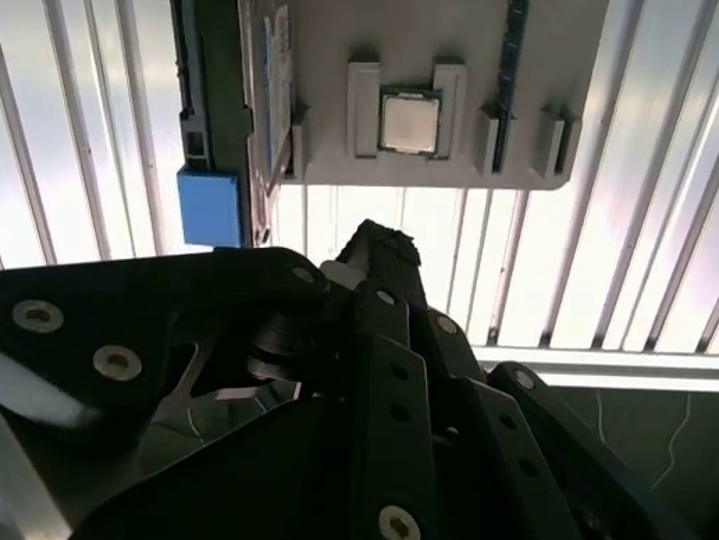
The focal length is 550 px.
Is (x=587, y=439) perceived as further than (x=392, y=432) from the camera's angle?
Yes

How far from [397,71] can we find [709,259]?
0.832ft

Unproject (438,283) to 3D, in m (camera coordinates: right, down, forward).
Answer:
(0.056, 0.010, 0.392)

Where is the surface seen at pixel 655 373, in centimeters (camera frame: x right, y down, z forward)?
(23.2, 8.1, 43.1)

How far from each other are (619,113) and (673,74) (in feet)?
0.112

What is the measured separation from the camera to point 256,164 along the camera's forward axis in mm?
193

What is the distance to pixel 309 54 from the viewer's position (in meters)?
0.308

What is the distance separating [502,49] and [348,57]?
8.5cm

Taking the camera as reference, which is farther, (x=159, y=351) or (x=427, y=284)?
(x=427, y=284)

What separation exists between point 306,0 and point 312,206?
0.122m

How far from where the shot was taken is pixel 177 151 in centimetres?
34.4

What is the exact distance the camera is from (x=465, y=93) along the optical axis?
0.318m

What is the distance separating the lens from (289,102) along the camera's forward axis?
11.51 inches

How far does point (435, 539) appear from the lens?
66 mm

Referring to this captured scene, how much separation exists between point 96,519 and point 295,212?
313 millimetres

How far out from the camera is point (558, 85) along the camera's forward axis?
1.040 feet

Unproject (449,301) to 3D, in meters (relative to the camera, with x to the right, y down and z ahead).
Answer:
(0.065, 0.023, 0.400)

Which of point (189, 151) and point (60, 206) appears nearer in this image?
point (189, 151)

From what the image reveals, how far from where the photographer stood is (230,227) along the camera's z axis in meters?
0.192

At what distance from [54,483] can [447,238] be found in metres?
0.327

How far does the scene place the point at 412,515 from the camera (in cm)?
6.8

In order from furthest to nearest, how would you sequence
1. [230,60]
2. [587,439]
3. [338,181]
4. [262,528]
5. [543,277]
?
1. [543,277]
2. [338,181]
3. [230,60]
4. [587,439]
5. [262,528]

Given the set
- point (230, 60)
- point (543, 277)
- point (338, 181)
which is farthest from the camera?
point (543, 277)
